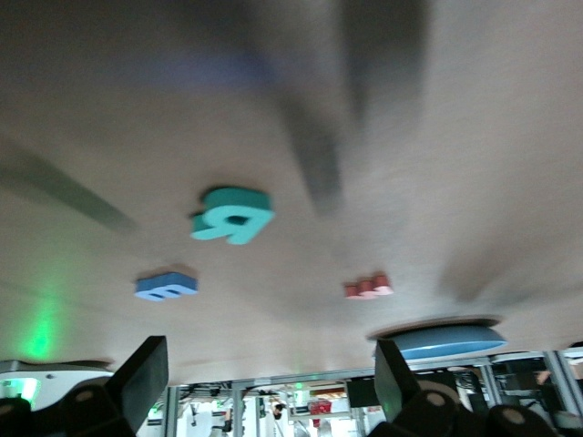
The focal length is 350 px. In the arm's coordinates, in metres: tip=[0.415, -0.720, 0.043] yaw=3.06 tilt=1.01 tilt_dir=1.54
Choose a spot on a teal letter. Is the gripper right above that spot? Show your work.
Teal letter: pixel (232, 215)
Spot straight below the gripper: (266, 248)
Offset right in the image ≈ -0.009 m
Offset up in the image ≈ 0.054 m
Image right, in the arm's axes = (cos(yaw), sin(yaw)) = (cos(3.06), sin(3.06)) = (-0.997, 0.082)
Image up, in the arm's axes = (-sin(yaw), cos(yaw)) = (-0.082, -0.997)
Move = offset right * image right + offset up * image up = -0.009 * (-0.997, 0.082) + 0.054 * (-0.082, -0.997) = (0.005, -0.055) m
Goal = tip + move = (0.415, -0.720) + (0.005, -0.055) = (0.420, -0.775) m
Length of the move = sqrt(0.005^2 + (-0.055)^2) = 0.055 m
Lined up (within 0.02 m)? 0.055 >= 0.02, so no
